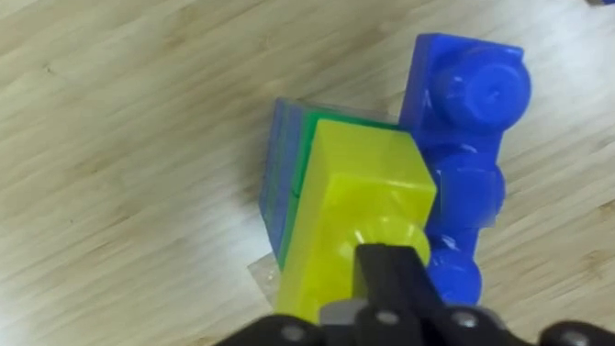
Query: The top blue brick located at 462,161 vs the spot at pixel 304,19: is the first one farther from the camera? (yes/no)
Result: No
Query: Does the spot at pixel 300,329 appear deeper in the image than the spot at pixel 431,56? (yes/no)
Result: No
Query: Need the farther of the spot at pixel 303,276 and the spot at pixel 22,16 from the camera.
Result: It's the spot at pixel 22,16.
Query: Between the top blue brick located at 462,161 and the spot at pixel 22,16, what's the distance? Answer in cm. No need to be exact.
Result: 25 centimeters
